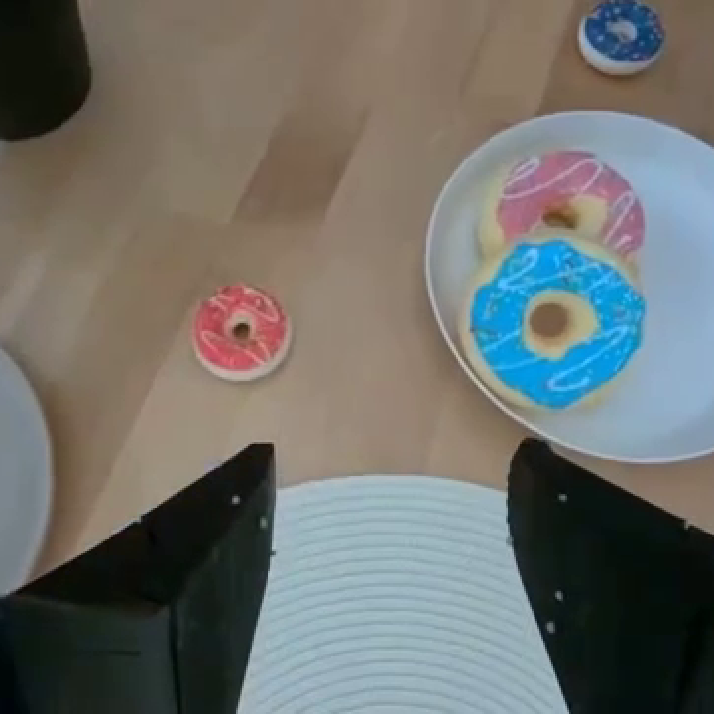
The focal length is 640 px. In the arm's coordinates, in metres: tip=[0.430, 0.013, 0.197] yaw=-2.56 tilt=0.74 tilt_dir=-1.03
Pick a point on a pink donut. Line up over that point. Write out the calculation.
Pink donut: pixel (562, 189)
Where the gripper would land: (346, 572)
Offset right in the image: about 0.110 m
Offset up in the image: about 0.184 m
Image right, in the arm's axes = (cos(yaw), sin(yaw)) = (cos(-2.56), sin(-2.56)) = (-0.836, -0.549)
Image up, in the arm's axes = (-sin(yaw), cos(yaw)) = (0.549, -0.836)
Move = offset right * image right + offset up * image up = 0.110 * (-0.836, -0.549) + 0.184 * (0.549, -0.836) = (0.009, -0.214) m
New position = tip + move = (0.430, 0.013) + (0.009, -0.214) = (0.439, -0.201) m
Length of the move = sqrt(0.009^2 + (-0.214)^2) = 0.214 m
Lined up already (within 0.02 m)? 0.214 >= 0.02, so no
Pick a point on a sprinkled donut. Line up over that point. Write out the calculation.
Sprinkled donut: pixel (240, 338)
Where the gripper would land: (346, 572)
Offset right in the image: about -0.053 m
Offset up in the image: about 0.112 m
Image right, in the arm's axes = (cos(yaw), sin(yaw)) = (cos(-2.56), sin(-2.56)) = (-0.836, -0.549)
Image up, in the arm's axes = (-sin(yaw), cos(yaw)) = (0.549, -0.836)
Move = offset right * image right + offset up * image up = -0.053 * (-0.836, -0.549) + 0.112 * (0.549, -0.836) = (0.106, -0.065) m
New position = tip + move = (0.430, 0.013) + (0.106, -0.065) = (0.536, -0.052) m
Length of the move = sqrt(0.106^2 + (-0.065)^2) = 0.124 m
Lined up already (within 0.02 m)? 0.124 >= 0.02, so no
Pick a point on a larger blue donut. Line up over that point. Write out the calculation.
Larger blue donut: pixel (544, 266)
Where the gripper would land: (346, 572)
Offset right in the image: about 0.087 m
Offset up in the image: about 0.125 m
Image right, in the arm's axes = (cos(yaw), sin(yaw)) = (cos(-2.56), sin(-2.56)) = (-0.836, -0.549)
Image up, in the arm's axes = (-sin(yaw), cos(yaw)) = (0.549, -0.836)
Move = offset right * image right + offset up * image up = 0.087 * (-0.836, -0.549) + 0.125 * (0.549, -0.836) = (-0.004, -0.152) m
New position = tip + move = (0.430, 0.013) + (-0.004, -0.152) = (0.426, -0.139) m
Length of the move = sqrt((-0.004)^2 + (-0.152)^2) = 0.152 m
Lined up already (within 0.02 m)? 0.152 >= 0.02, so no
